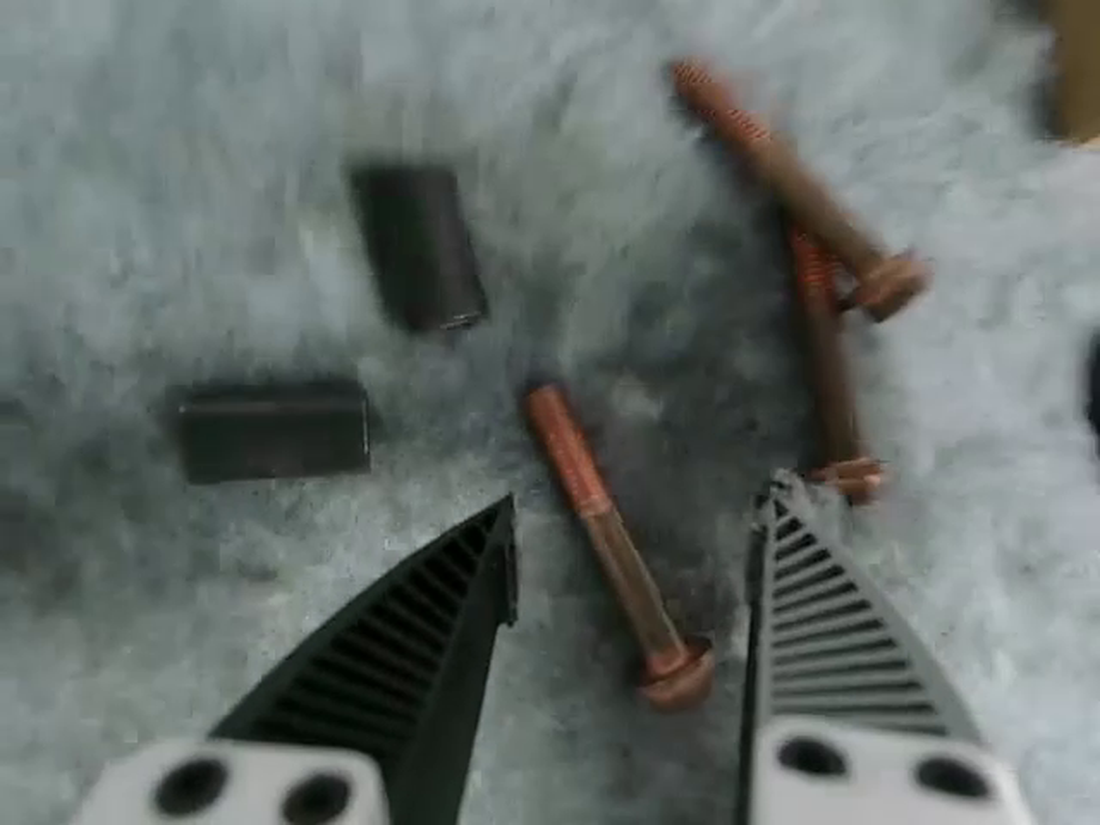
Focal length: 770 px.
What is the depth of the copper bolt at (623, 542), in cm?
17.4
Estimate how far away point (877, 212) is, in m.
0.212
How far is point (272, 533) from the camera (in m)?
0.170
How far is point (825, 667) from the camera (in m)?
0.093
